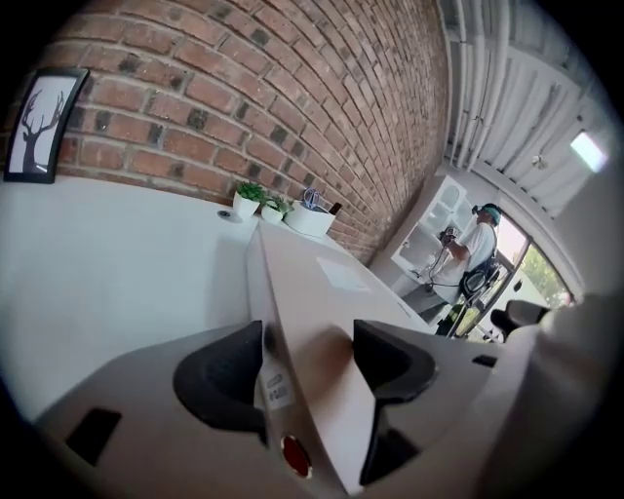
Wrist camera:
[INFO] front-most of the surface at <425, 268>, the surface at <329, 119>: The surface at <329, 119>.
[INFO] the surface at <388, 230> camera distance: 1.720 m.
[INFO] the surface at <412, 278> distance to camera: 1.194 m.
